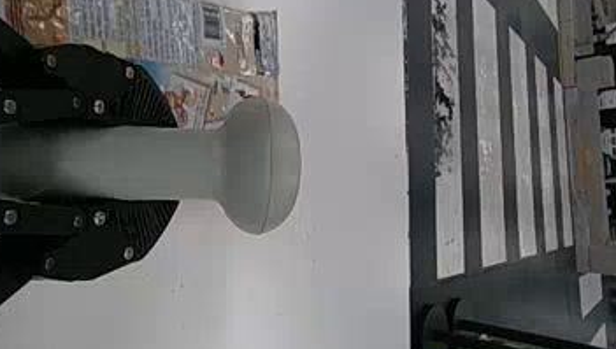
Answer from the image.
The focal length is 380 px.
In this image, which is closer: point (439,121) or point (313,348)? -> point (313,348)
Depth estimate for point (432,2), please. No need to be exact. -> 2.5 meters
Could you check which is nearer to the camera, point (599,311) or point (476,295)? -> point (476,295)
